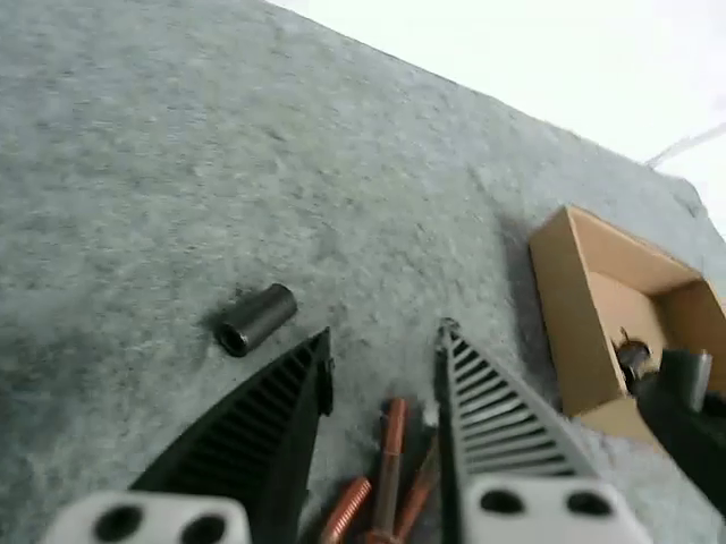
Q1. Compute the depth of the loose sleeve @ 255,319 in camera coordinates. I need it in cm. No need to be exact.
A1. 20 centimetres

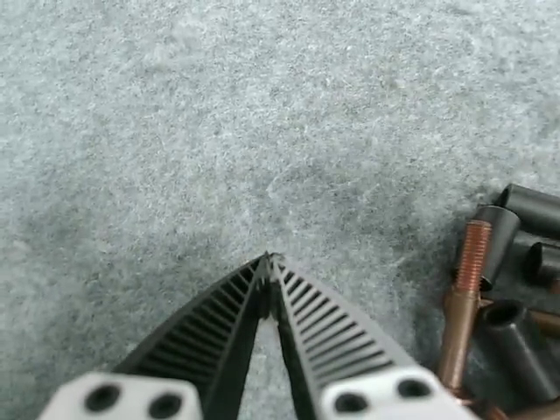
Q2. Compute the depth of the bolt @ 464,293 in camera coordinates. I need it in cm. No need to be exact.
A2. 15 centimetres

